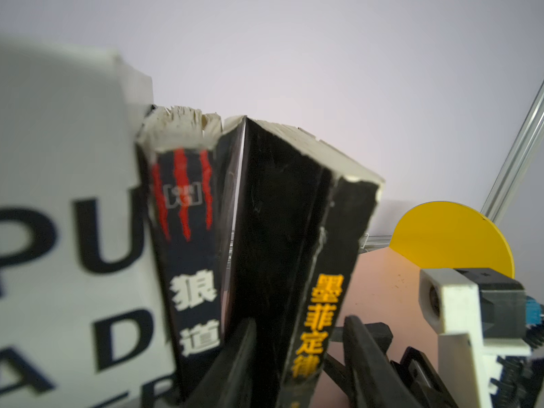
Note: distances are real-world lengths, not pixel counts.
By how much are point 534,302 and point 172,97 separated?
0.415m

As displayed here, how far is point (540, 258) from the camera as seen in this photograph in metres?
0.520

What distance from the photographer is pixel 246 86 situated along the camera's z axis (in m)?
0.356

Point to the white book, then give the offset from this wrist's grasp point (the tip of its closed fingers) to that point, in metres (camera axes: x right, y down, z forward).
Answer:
(52, 230), offset (-0.050, -0.045, -0.047)

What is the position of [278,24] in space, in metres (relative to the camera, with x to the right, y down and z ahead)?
(0.011, -0.247, 0.333)

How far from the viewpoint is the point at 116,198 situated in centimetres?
4.9

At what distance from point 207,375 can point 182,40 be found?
0.367 meters

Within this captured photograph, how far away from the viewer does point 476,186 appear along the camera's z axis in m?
0.581

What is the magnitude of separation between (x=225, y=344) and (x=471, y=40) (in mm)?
635

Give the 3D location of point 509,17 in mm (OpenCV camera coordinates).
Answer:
(486, -356, 414)

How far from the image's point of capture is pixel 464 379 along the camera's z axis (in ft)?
0.403

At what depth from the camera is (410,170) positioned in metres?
0.502

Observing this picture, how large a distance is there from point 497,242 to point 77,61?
19.14 inches

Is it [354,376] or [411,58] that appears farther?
[411,58]

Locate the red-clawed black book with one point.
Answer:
[190, 247]

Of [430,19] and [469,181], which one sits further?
[469,181]

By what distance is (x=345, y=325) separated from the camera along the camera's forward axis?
86mm

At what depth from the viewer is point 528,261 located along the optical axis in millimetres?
540

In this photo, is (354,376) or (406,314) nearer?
(354,376)
